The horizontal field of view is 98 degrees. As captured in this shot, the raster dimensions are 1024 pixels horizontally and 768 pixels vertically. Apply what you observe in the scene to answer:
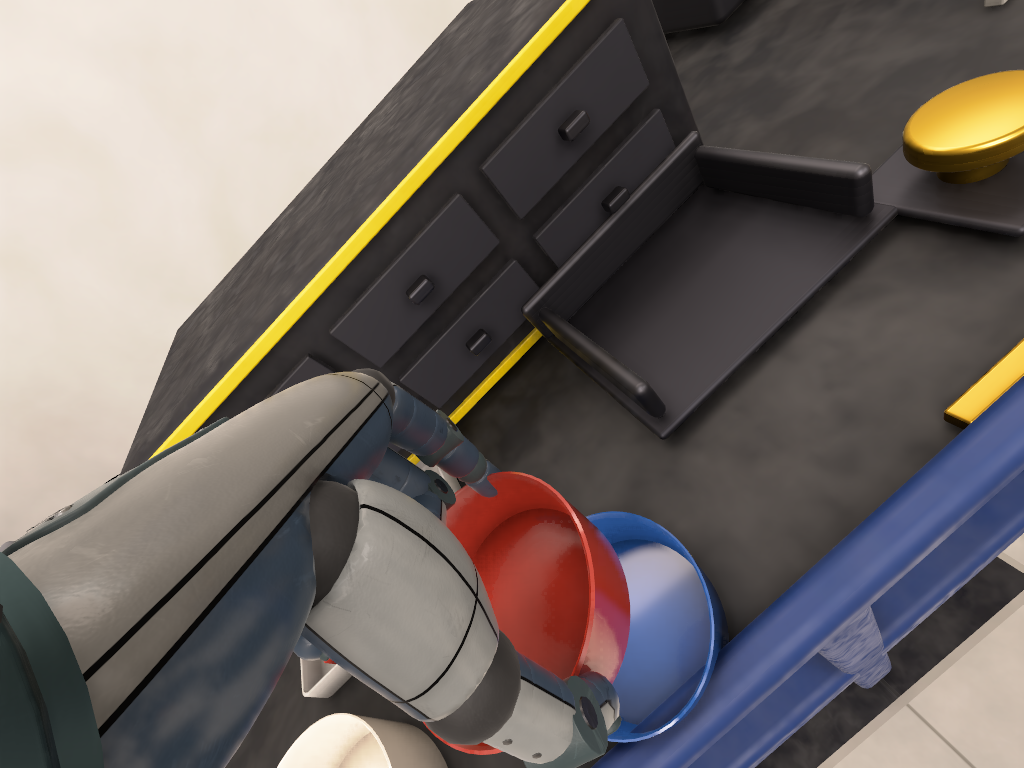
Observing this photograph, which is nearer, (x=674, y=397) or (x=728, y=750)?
(x=674, y=397)

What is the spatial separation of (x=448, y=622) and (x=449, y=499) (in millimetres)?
80

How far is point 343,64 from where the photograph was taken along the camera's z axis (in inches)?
42.72

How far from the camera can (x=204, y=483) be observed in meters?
0.064

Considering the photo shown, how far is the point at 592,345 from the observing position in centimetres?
36.7

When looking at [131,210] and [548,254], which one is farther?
[131,210]

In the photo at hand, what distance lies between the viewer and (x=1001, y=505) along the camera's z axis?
577 mm

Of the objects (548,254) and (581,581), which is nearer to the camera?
(581,581)

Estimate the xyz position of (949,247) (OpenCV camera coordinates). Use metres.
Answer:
(0.296, -0.092, 0.300)

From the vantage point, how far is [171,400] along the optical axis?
413 mm

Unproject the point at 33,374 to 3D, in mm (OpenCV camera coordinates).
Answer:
(-1219, -24, 1131)

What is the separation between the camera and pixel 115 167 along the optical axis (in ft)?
3.302

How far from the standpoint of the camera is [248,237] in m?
1.180

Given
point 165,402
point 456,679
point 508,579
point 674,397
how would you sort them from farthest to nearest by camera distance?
point 165,402 > point 674,397 > point 508,579 > point 456,679

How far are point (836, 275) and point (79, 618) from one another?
1.397ft

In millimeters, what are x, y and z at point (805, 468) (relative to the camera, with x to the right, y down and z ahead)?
(188, 54, 284)

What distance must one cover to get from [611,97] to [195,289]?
123.4cm

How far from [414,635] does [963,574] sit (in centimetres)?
79.9

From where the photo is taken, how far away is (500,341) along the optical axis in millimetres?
454

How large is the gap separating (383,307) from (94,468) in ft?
4.847

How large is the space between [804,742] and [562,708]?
40.72 inches

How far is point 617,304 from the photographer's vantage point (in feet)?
1.439

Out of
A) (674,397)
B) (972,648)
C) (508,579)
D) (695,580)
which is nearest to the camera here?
(508,579)
